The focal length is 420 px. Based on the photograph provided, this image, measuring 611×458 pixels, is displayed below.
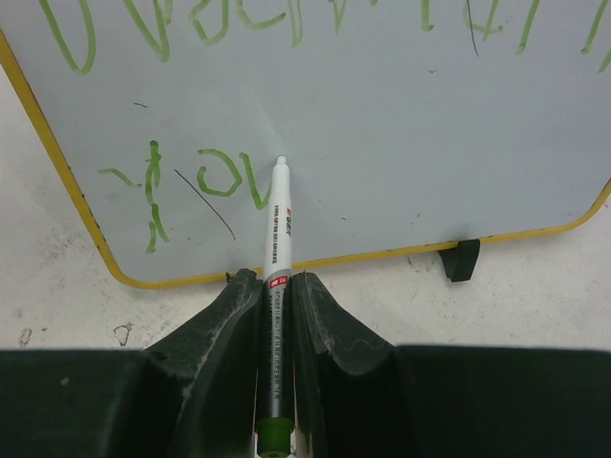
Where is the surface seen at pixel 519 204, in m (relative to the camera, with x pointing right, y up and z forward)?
(0.129, 0.015, 0.255)

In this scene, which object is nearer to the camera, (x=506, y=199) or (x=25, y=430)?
(x=25, y=430)

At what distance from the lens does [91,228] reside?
8.06 inches

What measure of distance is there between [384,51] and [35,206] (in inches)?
9.74

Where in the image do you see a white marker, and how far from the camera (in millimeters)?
(278,224), 157 millimeters

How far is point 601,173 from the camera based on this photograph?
247 millimetres

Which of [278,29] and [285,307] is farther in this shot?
[278,29]

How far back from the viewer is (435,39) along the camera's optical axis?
172 mm

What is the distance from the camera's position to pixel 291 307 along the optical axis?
12.4 centimetres

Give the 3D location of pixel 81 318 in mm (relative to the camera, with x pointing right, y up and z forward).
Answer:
(-141, -56, 252)

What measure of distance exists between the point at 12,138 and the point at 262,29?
238mm

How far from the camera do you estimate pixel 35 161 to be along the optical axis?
0.285m

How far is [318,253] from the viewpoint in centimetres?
25.3

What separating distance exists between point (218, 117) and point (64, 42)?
63mm

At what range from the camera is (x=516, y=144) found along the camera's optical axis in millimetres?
221

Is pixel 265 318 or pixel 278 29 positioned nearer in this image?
pixel 265 318

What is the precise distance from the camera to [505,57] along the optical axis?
18.4 centimetres

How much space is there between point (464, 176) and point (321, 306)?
15.8 centimetres
